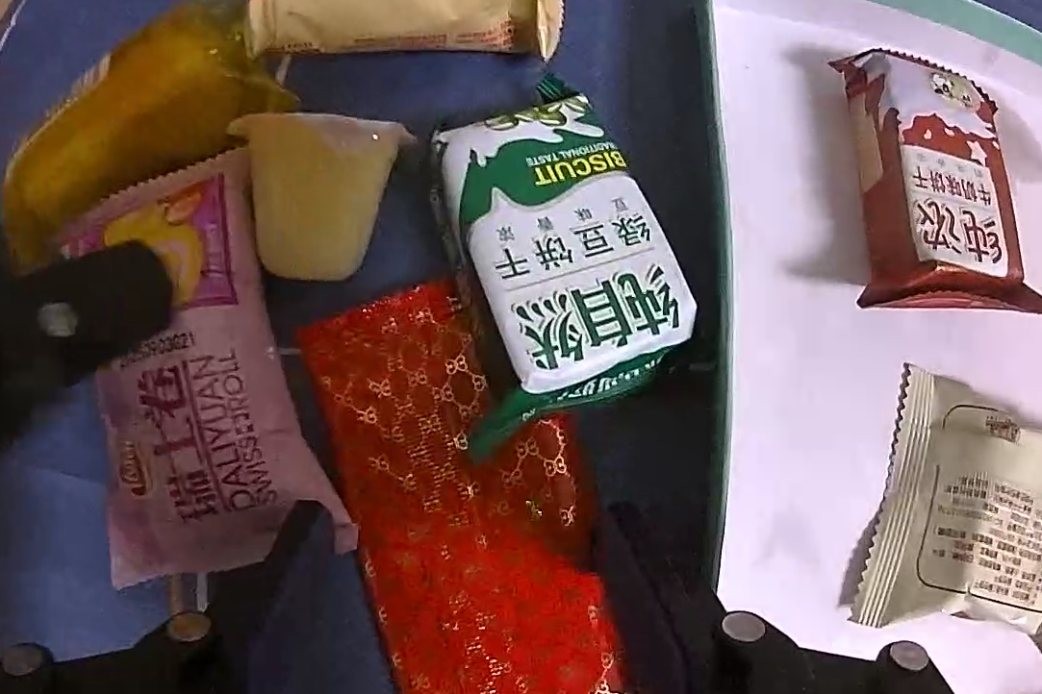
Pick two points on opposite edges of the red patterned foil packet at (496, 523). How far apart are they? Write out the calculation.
Physical span ≈ 5.5 cm
Opposite edges: (362, 560), (594, 497)
Apparent span = √((594 - 362)² + (560 - 497)²) = 240 px
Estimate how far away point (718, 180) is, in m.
0.12
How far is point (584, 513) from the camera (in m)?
0.12
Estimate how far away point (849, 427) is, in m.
0.12
